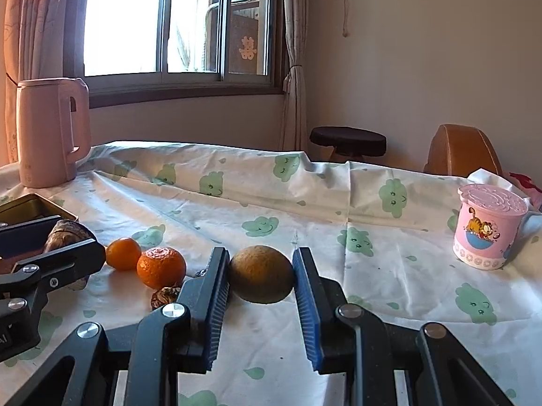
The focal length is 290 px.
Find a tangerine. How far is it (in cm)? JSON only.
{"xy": [160, 267], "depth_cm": 23.4}
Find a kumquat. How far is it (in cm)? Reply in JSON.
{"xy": [122, 253], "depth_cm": 26.2}
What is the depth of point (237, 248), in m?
0.32
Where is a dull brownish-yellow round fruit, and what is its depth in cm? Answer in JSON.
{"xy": [261, 274], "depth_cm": 10.4}
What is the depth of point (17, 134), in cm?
43.3
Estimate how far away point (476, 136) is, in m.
1.10
